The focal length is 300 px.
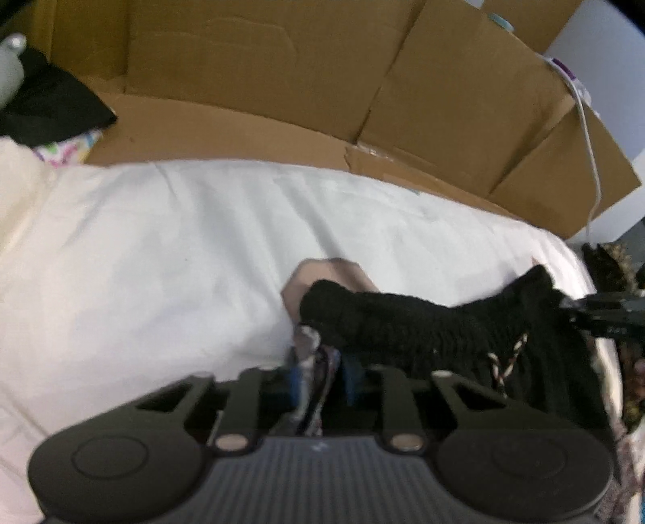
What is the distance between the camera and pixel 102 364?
0.131 m

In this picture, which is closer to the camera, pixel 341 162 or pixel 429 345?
pixel 429 345

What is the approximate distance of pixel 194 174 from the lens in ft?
0.734

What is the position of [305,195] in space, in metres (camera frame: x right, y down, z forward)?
(-0.015, -0.072, 0.254)

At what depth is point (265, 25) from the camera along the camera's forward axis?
0.737 ft

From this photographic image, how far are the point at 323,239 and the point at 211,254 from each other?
3.43 inches

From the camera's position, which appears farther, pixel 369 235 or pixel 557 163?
pixel 557 163

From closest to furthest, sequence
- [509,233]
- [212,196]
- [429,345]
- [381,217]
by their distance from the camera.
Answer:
[429,345] → [212,196] → [381,217] → [509,233]

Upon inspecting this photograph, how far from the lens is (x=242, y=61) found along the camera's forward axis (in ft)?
0.851

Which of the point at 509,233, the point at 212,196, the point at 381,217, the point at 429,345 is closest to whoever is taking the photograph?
the point at 429,345

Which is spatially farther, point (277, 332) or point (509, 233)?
point (509, 233)

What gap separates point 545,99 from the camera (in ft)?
0.806

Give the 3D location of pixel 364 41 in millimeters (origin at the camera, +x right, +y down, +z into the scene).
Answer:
(43, -251, 241)

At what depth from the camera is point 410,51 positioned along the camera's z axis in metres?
0.245

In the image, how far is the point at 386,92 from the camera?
0.959ft

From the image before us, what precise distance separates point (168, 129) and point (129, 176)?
0.353 feet

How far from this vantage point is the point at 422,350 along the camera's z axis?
17.3cm

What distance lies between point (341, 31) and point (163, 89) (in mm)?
220

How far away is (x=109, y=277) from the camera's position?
15.7 cm

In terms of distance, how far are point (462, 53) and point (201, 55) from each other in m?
0.295

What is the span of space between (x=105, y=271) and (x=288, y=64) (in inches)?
10.87

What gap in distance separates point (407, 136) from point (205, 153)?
24.5cm

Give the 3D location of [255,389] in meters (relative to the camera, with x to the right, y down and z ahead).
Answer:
(-0.020, 0.034, 0.083)
